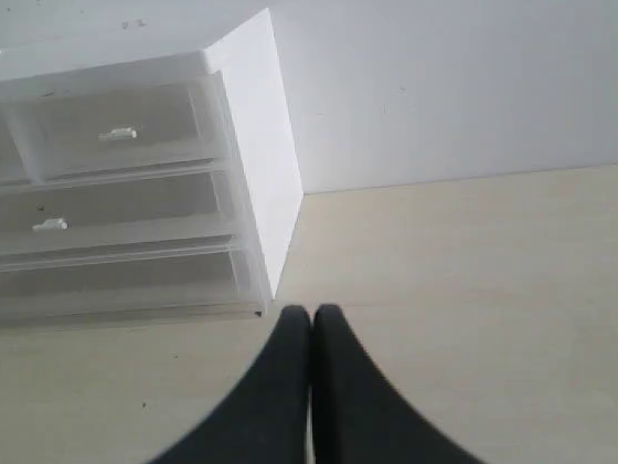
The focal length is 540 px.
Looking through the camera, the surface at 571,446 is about 0.333 m away.
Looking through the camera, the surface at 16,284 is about 0.543 m away.
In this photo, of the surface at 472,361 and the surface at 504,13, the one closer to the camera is the surface at 472,361.
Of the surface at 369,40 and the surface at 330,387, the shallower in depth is the surface at 330,387.
